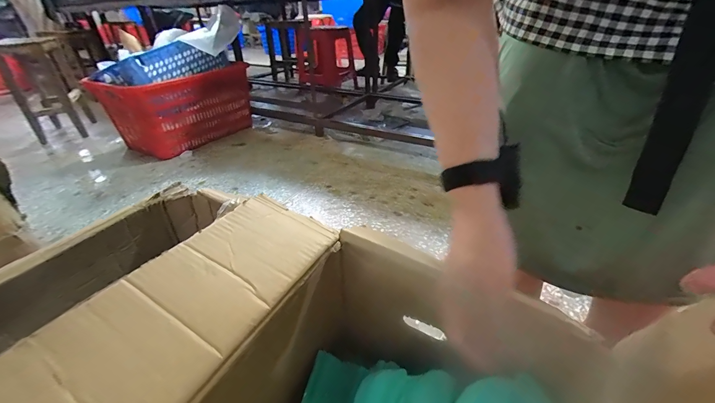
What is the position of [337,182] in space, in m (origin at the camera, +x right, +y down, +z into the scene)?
(-0.077, -0.074, 1.191)

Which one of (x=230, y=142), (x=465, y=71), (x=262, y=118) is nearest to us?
(x=465, y=71)

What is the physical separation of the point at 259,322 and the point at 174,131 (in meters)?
1.35

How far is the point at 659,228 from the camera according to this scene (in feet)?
1.16

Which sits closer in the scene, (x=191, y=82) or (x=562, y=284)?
(x=562, y=284)

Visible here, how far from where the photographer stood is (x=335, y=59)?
2038mm

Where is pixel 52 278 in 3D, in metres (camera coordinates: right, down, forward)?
(-0.451, 0.113, 0.449)

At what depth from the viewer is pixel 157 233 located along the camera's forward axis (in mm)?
575

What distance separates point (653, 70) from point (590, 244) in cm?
20.9

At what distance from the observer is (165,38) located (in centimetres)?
145.5

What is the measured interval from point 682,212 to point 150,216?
2.521 feet

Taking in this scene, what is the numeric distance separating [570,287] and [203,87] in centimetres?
156.8

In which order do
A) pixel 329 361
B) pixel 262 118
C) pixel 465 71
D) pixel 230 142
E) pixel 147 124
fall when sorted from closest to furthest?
pixel 465 71 < pixel 329 361 < pixel 147 124 < pixel 230 142 < pixel 262 118

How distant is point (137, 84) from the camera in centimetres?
122.7

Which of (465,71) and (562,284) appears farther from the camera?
(562,284)

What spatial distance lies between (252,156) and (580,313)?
131.7cm

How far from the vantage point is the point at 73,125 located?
175.2 cm

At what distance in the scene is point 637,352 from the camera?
266 mm

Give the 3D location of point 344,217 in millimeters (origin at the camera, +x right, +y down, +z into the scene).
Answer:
(-44, 54, 1003)

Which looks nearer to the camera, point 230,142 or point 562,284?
point 562,284

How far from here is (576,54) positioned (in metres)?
0.35

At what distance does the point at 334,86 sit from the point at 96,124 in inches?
56.17

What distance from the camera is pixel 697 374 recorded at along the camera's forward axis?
0.21 meters
